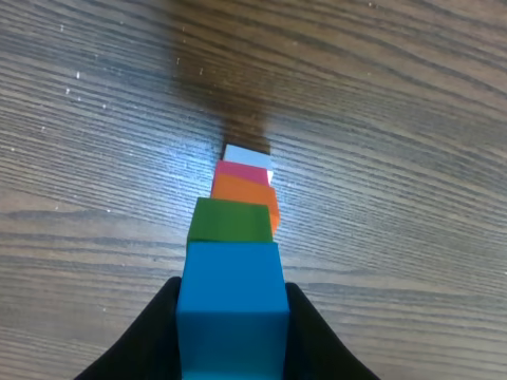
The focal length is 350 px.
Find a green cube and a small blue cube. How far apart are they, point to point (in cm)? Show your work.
Green cube: pixel (228, 221), depth ~ 10.7 cm
Small blue cube: pixel (233, 304), depth ~ 7.9 cm
Difference in the image plane ~ 1.7 cm
Depth difference = 10.7 - 7.9 = 2.8 cm
Straight-line distance = sqrt(difference in the image plane**2 + depth difference**2) = sqrt(1.7**2 + 2.8**2) = 3.3 cm
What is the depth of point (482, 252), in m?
0.218
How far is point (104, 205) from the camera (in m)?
0.213
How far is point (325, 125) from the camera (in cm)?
18.8
